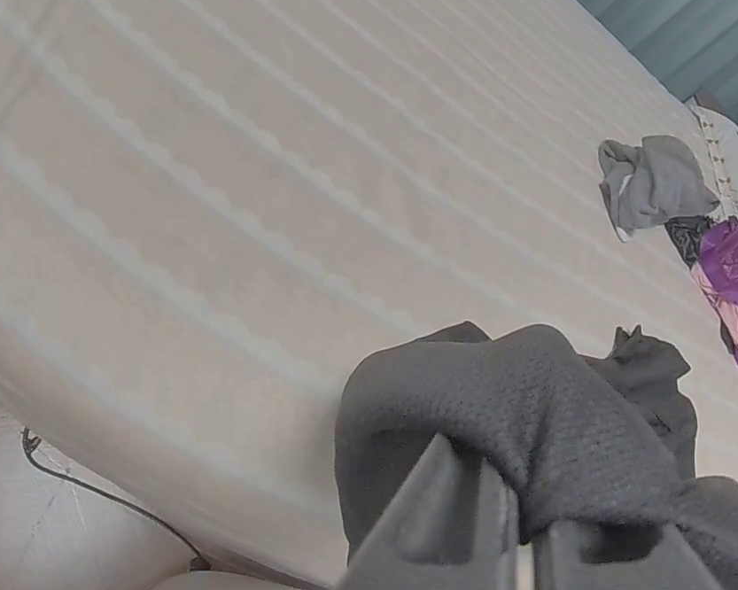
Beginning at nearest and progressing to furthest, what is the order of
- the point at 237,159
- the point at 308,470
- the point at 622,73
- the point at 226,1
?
the point at 308,470 → the point at 237,159 → the point at 226,1 → the point at 622,73

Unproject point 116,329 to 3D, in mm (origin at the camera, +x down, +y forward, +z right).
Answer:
(28, 295, -159)

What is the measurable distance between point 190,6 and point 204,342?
1.038 ft

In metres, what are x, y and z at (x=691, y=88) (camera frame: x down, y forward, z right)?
(-0.800, 1.417, 1.294)

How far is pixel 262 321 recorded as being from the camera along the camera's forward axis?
342 millimetres

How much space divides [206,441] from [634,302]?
529 mm

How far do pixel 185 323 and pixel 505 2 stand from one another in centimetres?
85.3

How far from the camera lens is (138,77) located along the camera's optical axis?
35.2 cm

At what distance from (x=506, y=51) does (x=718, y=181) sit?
798 mm

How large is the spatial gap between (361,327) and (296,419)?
0.286 feet

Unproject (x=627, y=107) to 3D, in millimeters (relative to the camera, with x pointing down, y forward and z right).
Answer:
(-416, 876, 585)

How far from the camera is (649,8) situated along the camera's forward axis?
4.052 feet

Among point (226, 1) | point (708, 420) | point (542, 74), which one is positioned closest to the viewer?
point (226, 1)

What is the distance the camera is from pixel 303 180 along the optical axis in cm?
39.8

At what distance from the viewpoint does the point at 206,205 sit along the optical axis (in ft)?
1.148

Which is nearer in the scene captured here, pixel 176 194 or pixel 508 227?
pixel 176 194

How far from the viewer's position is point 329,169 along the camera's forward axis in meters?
0.415

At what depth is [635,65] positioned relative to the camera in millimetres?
1102

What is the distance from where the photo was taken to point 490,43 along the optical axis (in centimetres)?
65.9

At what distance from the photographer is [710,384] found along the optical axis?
1.887 feet

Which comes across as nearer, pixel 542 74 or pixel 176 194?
pixel 176 194

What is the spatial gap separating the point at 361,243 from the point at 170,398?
0.193 meters

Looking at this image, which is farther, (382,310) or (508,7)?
(508,7)
